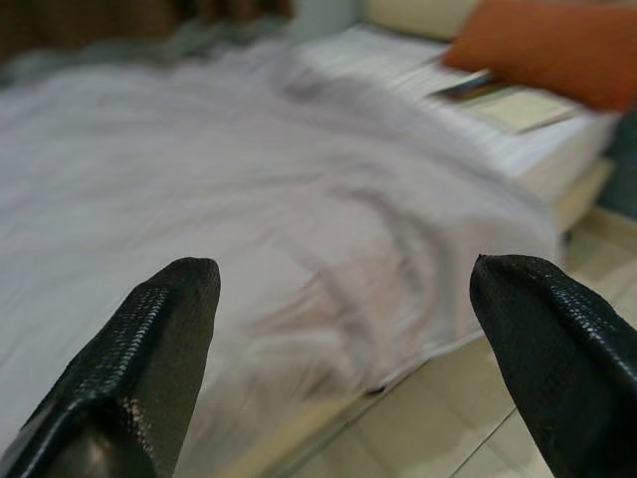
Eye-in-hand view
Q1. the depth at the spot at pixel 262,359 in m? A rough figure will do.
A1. approximately 0.43 metres

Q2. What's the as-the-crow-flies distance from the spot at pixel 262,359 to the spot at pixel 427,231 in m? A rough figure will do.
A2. approximately 0.26 metres

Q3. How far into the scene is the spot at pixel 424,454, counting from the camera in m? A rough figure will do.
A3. approximately 0.78 metres

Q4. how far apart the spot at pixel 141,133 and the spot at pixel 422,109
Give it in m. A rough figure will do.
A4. approximately 0.56 metres

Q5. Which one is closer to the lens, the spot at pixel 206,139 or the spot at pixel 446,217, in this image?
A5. the spot at pixel 446,217

